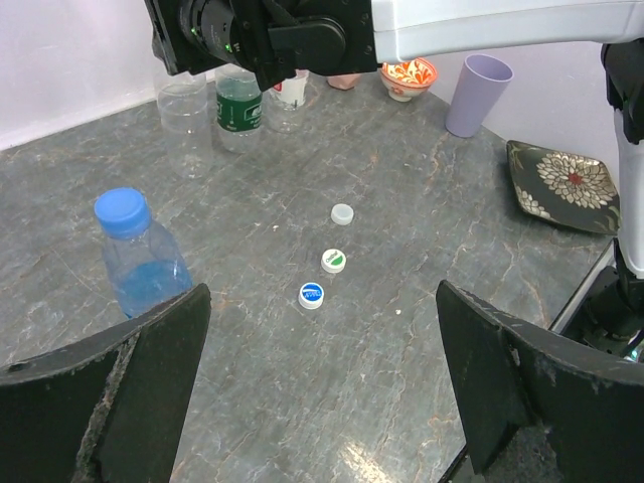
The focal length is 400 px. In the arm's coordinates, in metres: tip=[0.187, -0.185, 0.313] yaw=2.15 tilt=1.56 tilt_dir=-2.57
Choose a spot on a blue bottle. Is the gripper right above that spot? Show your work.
Blue bottle: at (148, 274)
Spot straight below the gripper: (285, 454)
Gap right in the image ~ -0.118 m
Gap up in the image ~ 0.092 m
Image right, in the arm's axes = (cos(yaw), sin(yaw)) = (cos(2.15), sin(2.15)) = (-0.547, 0.837)
Image up, in the arm's axes = (-sin(yaw), cos(yaw)) = (-0.837, -0.547)
Move = gap right * image right + gap up * image up = -0.118 * (-0.547, 0.837) + 0.092 * (-0.837, -0.547) = (-0.012, -0.149) m
Goal = tip + move = (0.187, -0.185) + (-0.012, -0.149) = (0.175, -0.334) m
Length of the move = sqrt((-0.012)**2 + (-0.149)**2) = 0.149 m
Lined up (within 0.02 m)? 0.149 >= 0.02, so no
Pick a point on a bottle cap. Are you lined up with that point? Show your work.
Bottle cap: at (334, 261)
Spot straight below the gripper: (285, 454)
Gap right in the image ~ 0.050 m
Gap up in the image ~ 0.228 m
Image right, in the arm's axes = (cos(yaw), sin(yaw)) = (cos(2.15), sin(2.15)) = (-0.547, 0.837)
Image up, in the arm's axes = (-sin(yaw), cos(yaw)) = (-0.837, -0.547)
Move = gap right * image right + gap up * image up = 0.050 * (-0.547, 0.837) + 0.228 * (-0.837, -0.547) = (-0.218, -0.083) m
Goal = tip + move = (0.187, -0.185) + (-0.218, -0.083) = (-0.031, -0.268) m
Length of the move = sqrt((-0.218)**2 + (-0.083)**2) = 0.233 m
Lined up (within 0.02 m)? 0.233 >= 0.02, so no
